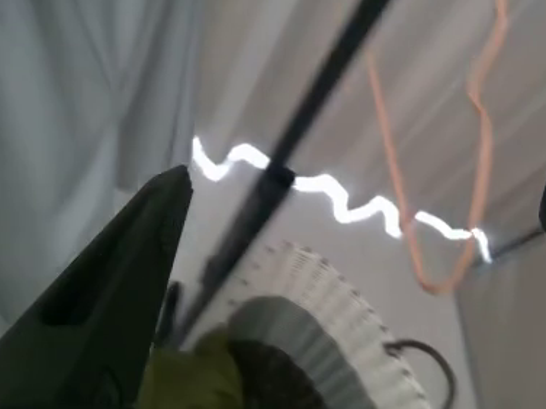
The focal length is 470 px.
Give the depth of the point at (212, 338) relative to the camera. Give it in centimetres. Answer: 64.8cm.
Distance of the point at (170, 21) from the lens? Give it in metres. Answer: 0.484m or so.
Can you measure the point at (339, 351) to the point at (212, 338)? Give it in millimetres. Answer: ~331mm
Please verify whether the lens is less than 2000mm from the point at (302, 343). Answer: yes
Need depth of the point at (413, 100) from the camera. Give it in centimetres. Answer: That's 117.3cm.
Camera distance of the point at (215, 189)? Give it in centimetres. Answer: Roughly 134.5cm from the viewpoint.
